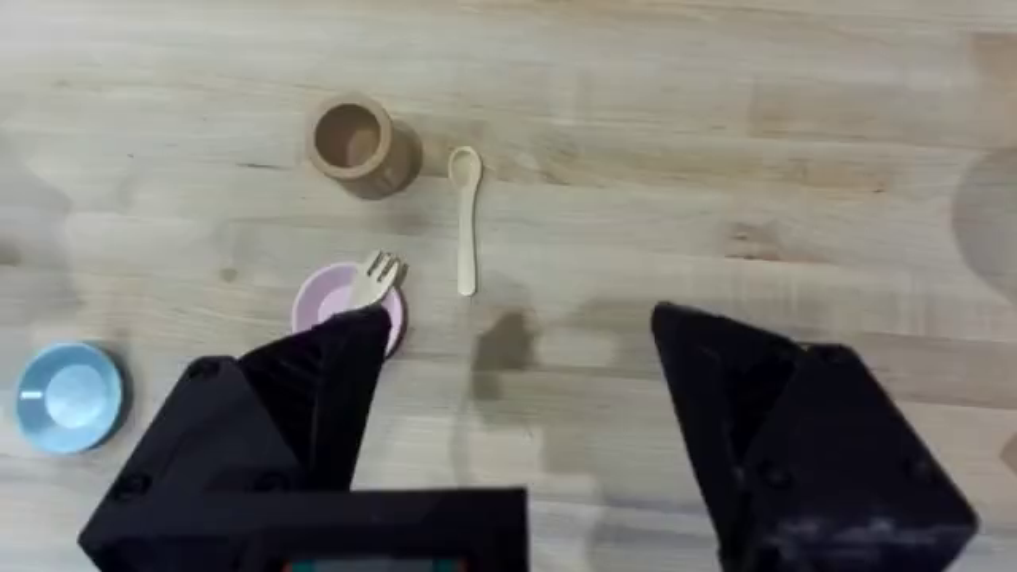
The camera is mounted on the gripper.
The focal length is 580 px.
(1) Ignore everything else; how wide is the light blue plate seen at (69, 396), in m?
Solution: 0.078 m
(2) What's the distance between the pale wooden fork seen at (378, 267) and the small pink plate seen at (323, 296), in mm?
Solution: 48 mm
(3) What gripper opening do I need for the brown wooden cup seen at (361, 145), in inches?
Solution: 2.1 in
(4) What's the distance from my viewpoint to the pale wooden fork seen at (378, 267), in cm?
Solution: 41.1 cm
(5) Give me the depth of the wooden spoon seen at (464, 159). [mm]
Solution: 431 mm
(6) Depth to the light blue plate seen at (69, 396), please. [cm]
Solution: 42.4 cm
